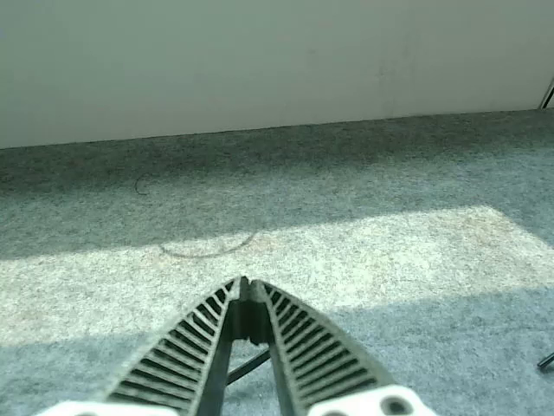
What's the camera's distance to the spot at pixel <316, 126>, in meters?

0.465 meters.

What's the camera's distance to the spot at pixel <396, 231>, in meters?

0.321 meters.

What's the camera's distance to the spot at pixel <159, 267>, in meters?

0.292 meters.

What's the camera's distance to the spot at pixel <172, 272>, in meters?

0.288 meters.

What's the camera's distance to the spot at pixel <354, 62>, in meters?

0.433 meters.

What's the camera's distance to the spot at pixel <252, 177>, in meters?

0.384 meters.

